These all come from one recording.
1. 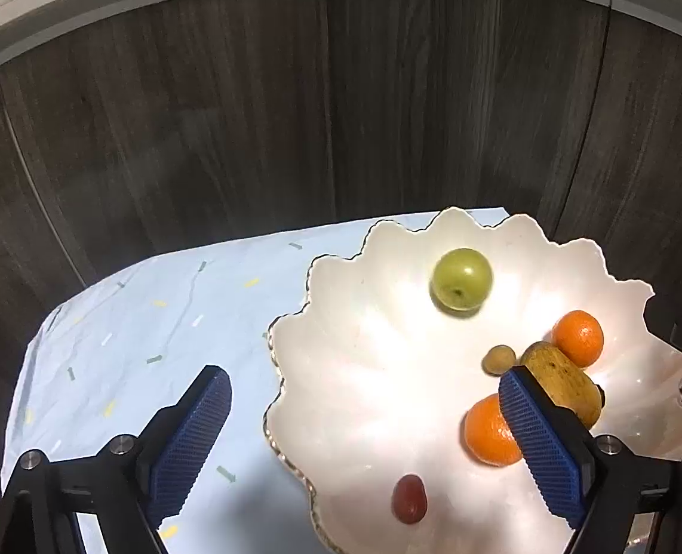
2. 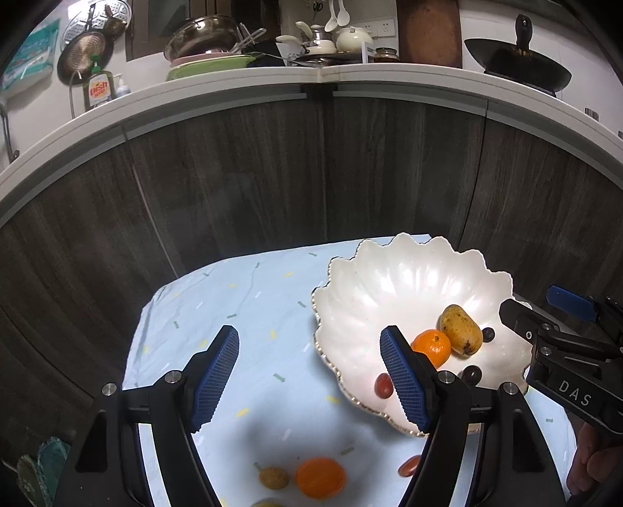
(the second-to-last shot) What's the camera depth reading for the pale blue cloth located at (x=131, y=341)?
Depth: 11.3 inches.
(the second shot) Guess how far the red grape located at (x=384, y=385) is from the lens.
The depth is 8.3 inches.
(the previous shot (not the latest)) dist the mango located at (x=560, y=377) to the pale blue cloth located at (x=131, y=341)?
roughly 13.4 inches
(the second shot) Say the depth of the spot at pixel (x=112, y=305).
It's about 13.6 inches away.
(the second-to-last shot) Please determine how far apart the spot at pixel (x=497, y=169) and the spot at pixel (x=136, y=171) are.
Just about 17.2 inches.
